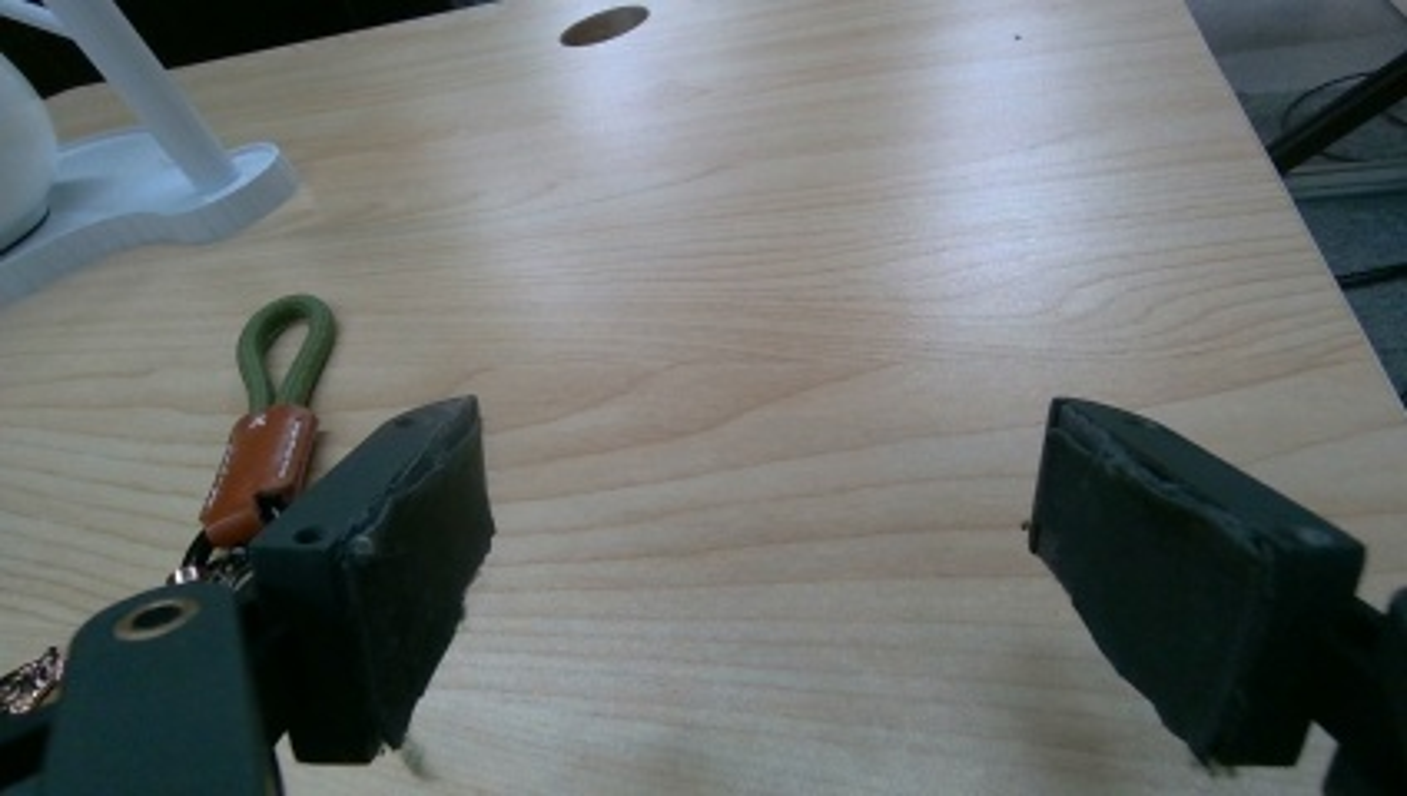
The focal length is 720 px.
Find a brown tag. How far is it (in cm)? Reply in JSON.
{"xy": [260, 475], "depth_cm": 17.4}
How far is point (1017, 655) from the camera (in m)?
0.116
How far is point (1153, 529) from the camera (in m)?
0.072
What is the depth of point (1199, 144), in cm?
19.5
